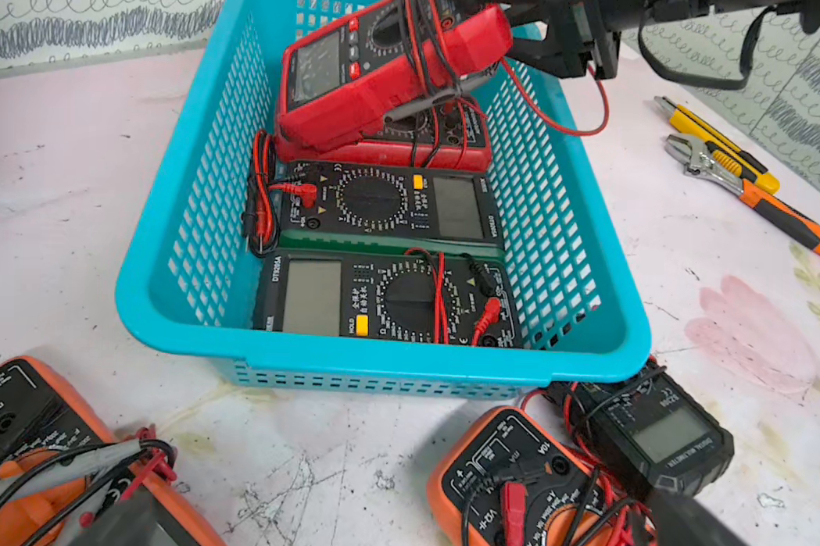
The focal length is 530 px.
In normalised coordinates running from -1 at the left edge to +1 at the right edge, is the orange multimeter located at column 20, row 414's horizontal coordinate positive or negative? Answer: negative
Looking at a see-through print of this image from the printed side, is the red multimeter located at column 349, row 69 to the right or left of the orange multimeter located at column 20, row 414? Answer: right
